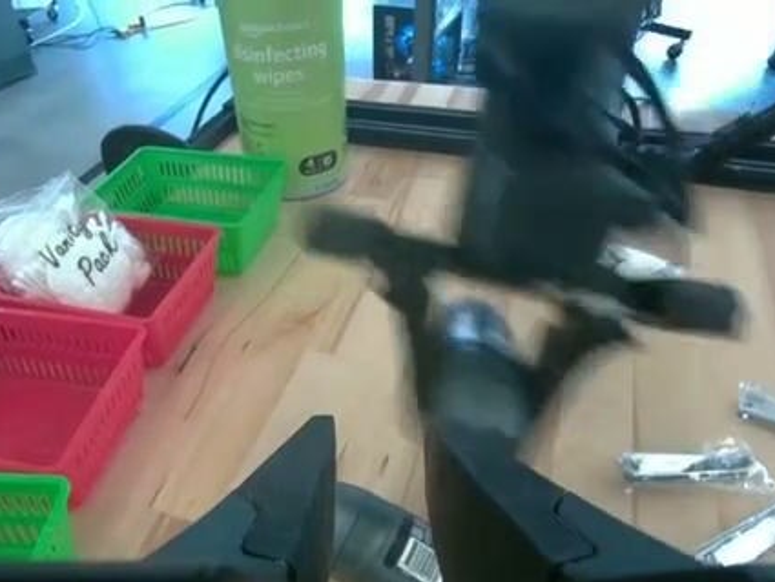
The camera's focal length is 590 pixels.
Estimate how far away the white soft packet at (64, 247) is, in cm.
43.0
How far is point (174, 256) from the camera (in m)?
0.471
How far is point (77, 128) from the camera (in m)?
2.836
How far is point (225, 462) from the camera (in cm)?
36.1
